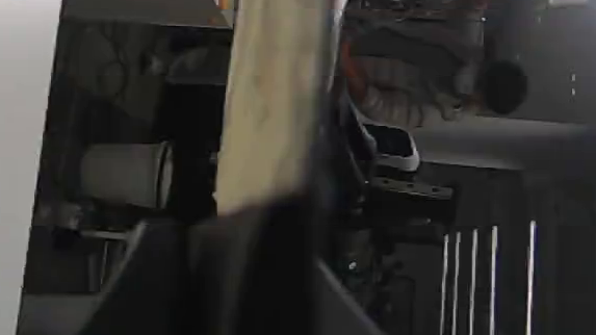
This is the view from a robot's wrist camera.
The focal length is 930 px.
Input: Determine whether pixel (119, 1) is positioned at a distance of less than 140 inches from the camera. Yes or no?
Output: yes
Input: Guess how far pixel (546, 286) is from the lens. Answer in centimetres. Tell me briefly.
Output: The camera sees pixel (546, 286) at a depth of 540.2 centimetres.
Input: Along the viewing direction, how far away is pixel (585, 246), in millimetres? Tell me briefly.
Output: From the lens, pixel (585, 246) is about 5409 millimetres away.
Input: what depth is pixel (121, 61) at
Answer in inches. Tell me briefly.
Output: The z-distance from the camera to pixel (121, 61) is 143.5 inches.
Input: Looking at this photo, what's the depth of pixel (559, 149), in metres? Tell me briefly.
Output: Looking through the camera, pixel (559, 149) is about 5.136 metres away.
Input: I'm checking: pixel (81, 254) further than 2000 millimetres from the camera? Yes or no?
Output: yes
